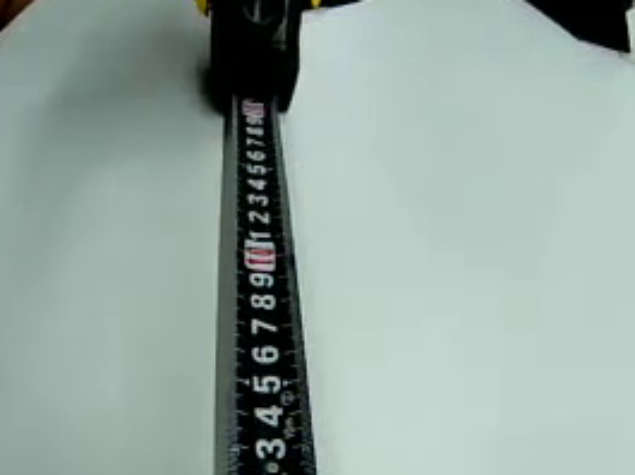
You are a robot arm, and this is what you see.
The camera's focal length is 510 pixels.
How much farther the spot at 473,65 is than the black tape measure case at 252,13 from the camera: 11.0 centimeters.
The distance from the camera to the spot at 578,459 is 14.5 centimeters.
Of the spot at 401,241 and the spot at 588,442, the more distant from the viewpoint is the spot at 401,241.
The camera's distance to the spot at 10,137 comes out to 24.5 centimeters.
